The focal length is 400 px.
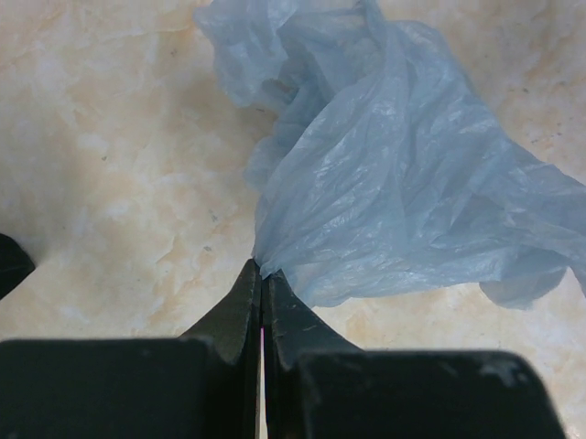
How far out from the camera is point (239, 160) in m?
0.307

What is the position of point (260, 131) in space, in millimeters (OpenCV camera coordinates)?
(-26, -69, 308)

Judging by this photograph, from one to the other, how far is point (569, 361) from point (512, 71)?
0.228 meters

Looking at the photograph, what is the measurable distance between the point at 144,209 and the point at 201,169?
5.5cm

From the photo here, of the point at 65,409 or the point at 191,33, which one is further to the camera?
the point at 191,33

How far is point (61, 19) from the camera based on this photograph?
11.91 inches

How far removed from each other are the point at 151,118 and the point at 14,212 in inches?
5.23

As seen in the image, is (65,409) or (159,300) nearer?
(65,409)

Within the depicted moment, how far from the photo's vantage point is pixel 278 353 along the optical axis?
0.237 feet

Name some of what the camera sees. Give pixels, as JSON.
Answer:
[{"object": "bag", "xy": [418, 192]}]

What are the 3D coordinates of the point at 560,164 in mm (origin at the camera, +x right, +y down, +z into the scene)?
(207, -43, 320)

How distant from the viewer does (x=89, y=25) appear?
0.996 feet

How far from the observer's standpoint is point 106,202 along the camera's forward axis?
0.986 ft

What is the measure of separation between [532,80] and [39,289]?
420 mm

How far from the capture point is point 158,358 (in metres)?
0.033

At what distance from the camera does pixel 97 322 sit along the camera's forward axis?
298 millimetres

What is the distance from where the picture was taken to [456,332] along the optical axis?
0.312 metres
